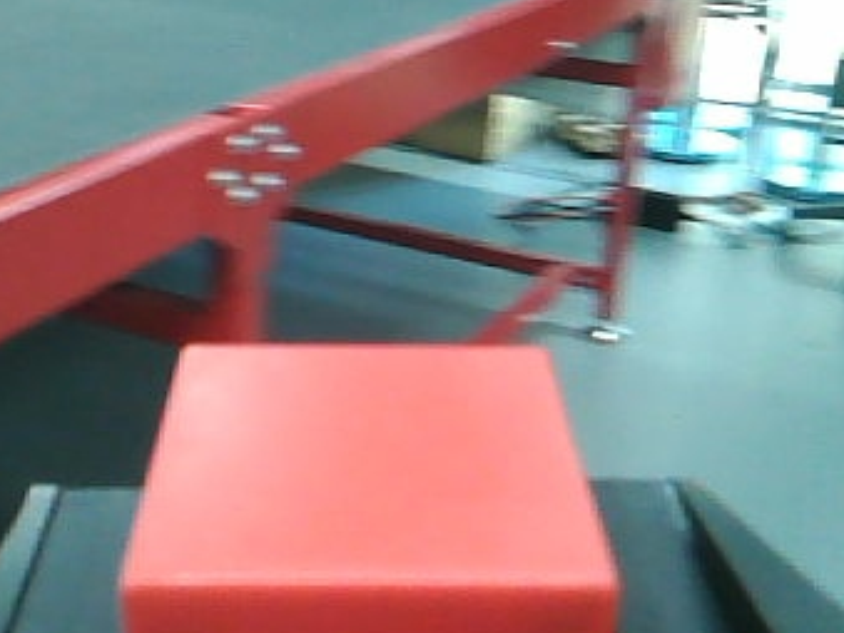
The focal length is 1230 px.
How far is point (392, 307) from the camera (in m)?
2.95
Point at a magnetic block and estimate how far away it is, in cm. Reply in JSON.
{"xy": [374, 589], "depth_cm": 8.3}
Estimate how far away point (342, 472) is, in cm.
9.4
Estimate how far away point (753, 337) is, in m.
2.82
